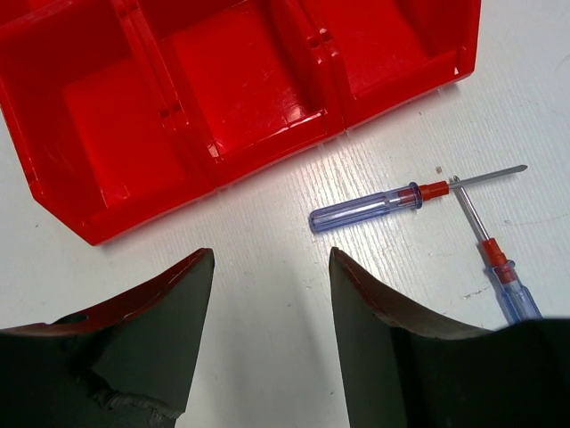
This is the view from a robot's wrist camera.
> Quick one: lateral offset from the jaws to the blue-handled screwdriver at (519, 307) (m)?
0.199 m right.
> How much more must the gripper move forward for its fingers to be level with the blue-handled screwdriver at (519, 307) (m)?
~0.043 m.
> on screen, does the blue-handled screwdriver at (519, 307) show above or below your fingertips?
Below.
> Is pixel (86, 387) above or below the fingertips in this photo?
Below.
